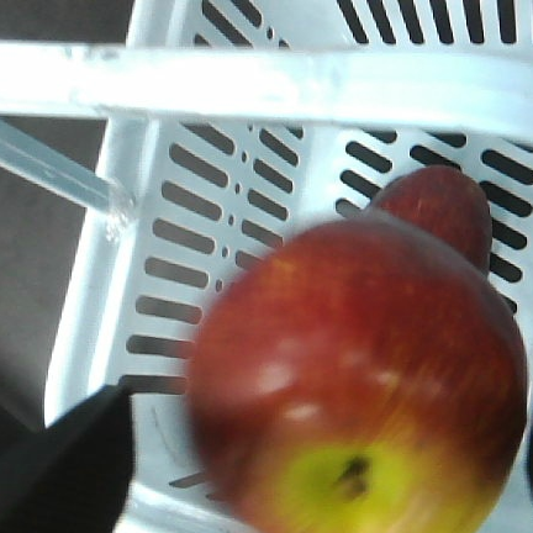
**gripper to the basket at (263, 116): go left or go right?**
left

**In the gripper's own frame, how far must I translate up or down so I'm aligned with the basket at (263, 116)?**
up: 2.3 inches

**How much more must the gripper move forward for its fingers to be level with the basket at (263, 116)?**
around 0.6 inches

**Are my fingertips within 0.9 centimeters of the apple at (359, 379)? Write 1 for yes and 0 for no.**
0

